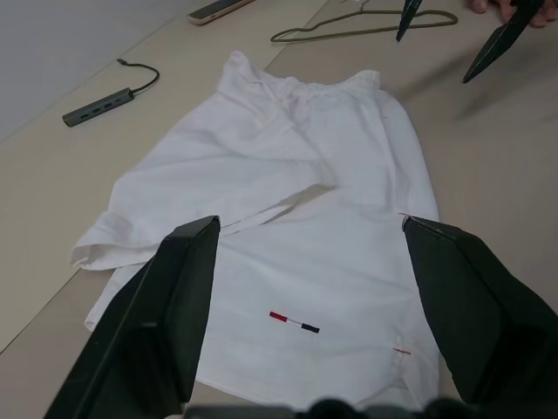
Q1. how far away is the spot at (306, 143) from the camera in this shot
[1] 37.7 cm
[2] 17.7 cm
A1. 1

Q2. Depth to the spot at (494, 19), please.
[1] 99.1 cm
[2] 46.3 cm
A2. 2

Q3. What's the camera depth reading for the spot at (246, 149)?
[1] 40.3 cm
[2] 64.9 cm
A3. 1

Q4. Distance from the spot at (287, 93) to the spot at (494, 19)?
[1] 8.4 cm
[2] 16.1 cm
[3] 30.6 cm
A4. 3

Q5. Compare the depth of the spot at (408, 343) and the spot at (340, 230); which is closer to the camera?
[1] the spot at (408, 343)
[2] the spot at (340, 230)
A5. 1

Q6. Estimate the real-world distance between the spot at (306, 143) and the spot at (234, 290).
[1] 8.2 cm
[2] 17.9 cm
A6. 2

Q7. The spot at (287, 93) — depth?
[1] 44.6 cm
[2] 135.0 cm
[3] 77.6 cm
A7. 1

